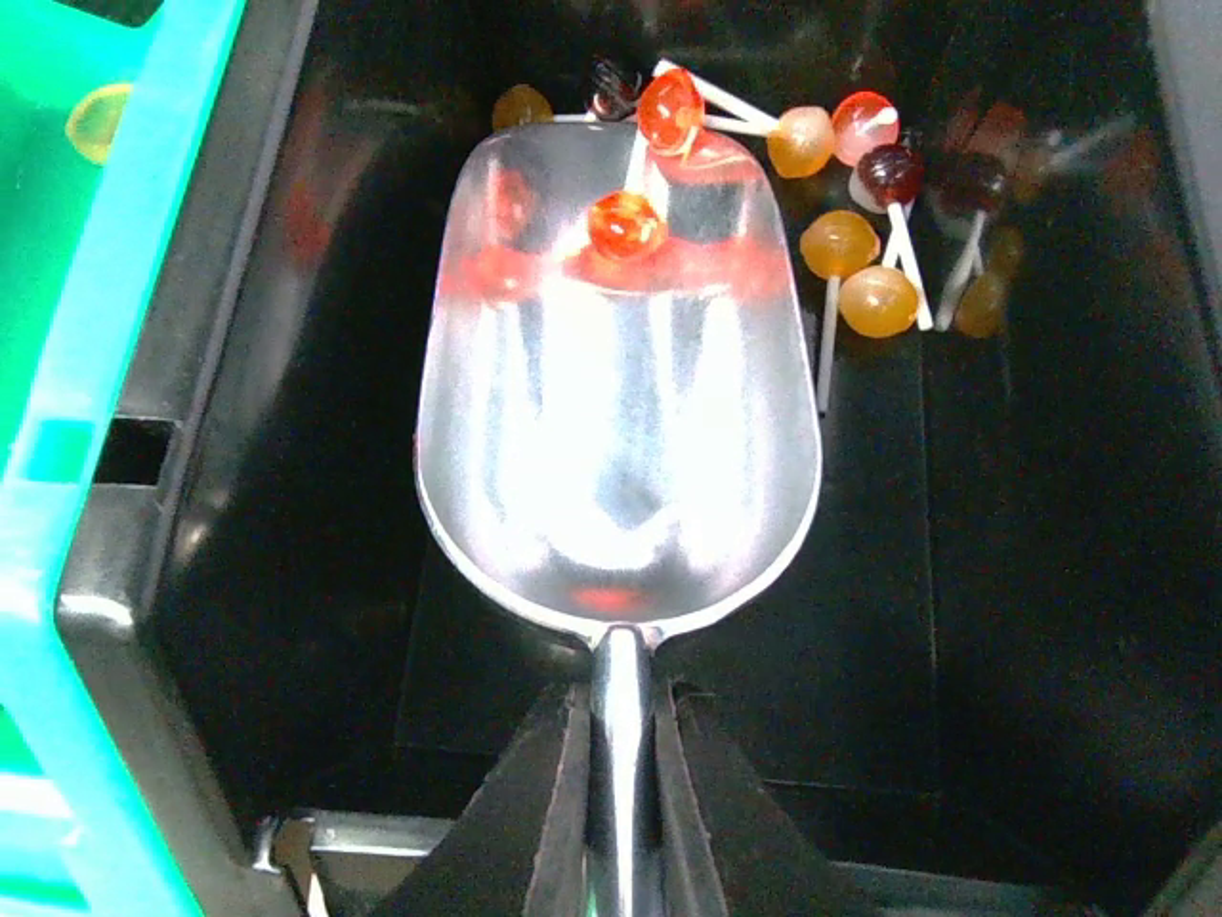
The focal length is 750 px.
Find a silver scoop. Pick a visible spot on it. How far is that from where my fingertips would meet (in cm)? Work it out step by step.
Where the fingertips would meet: pixel (619, 727), depth: about 9.5 cm
Silver scoop: pixel (621, 459), depth: about 11.7 cm
Forward = object depth - fingertip depth = 11.7 - 9.5 = 2.2 cm
Right of the fingertips: about 0.1 cm
Down from the fingertips: about -3.4 cm
Straight-line distance = sqrt(forward^2 + right^2 + down^2) = sqrt(2.2^2 + 0.1^2 + (-3.4)^2) = 4.1 cm
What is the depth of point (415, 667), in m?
0.15
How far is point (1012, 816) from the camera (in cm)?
12.5
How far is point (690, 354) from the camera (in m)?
0.13
